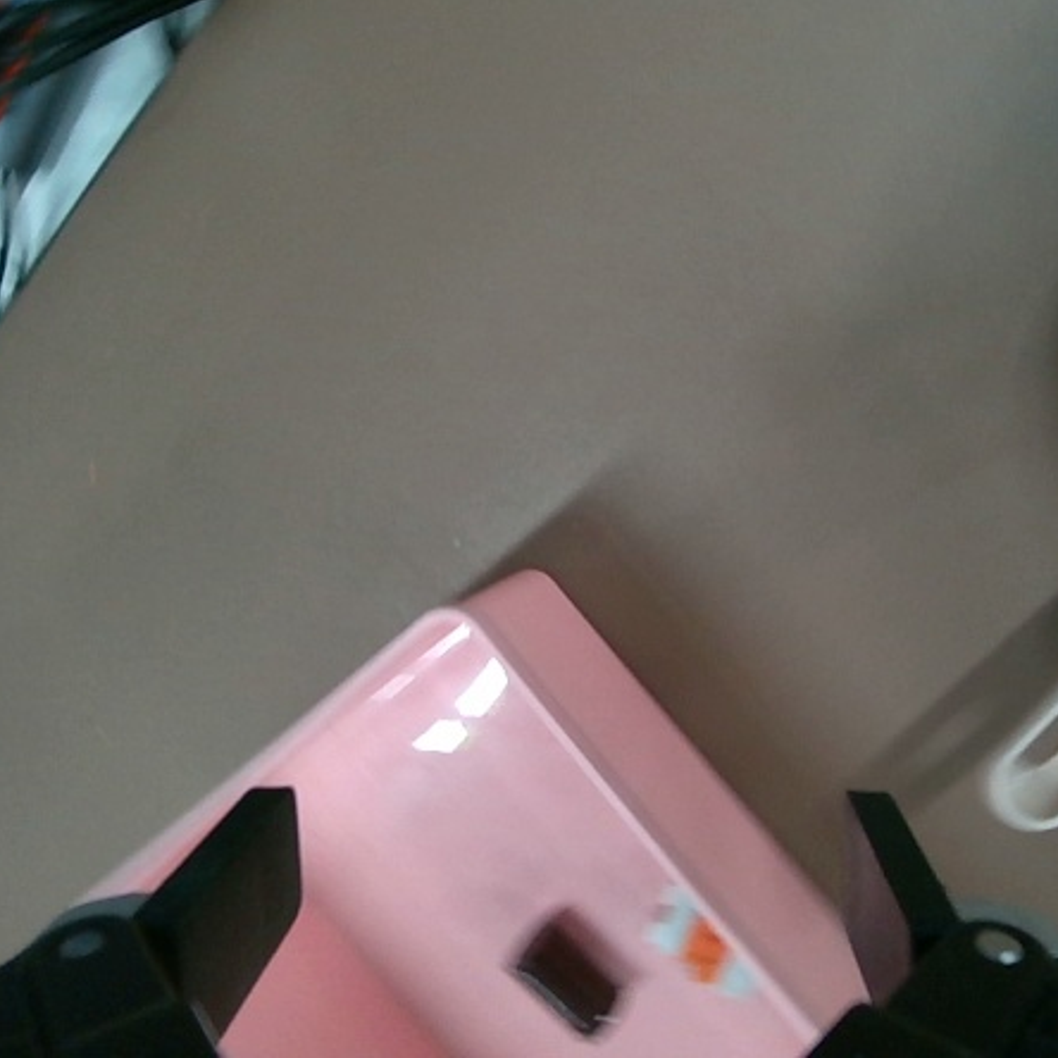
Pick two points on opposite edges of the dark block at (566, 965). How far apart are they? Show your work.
Real size: about 5.2 cm
Edge pixels: (536, 937), (614, 1010)
Apparent size = sqrt((614 - 536)^2 + (1010 - 937)^2) = 107 px
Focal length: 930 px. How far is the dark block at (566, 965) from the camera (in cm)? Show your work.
Depth = focal length * real size / apparent size = 930 * 5.2 / 107 = 45.2 cm
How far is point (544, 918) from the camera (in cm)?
45.2
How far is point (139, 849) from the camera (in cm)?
49.4
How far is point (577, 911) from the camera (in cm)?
44.8
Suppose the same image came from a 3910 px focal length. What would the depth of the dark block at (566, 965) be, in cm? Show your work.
Depth = focal length * real size / apparent size = 3910 * 5.2 / 107 = 190.0 cm
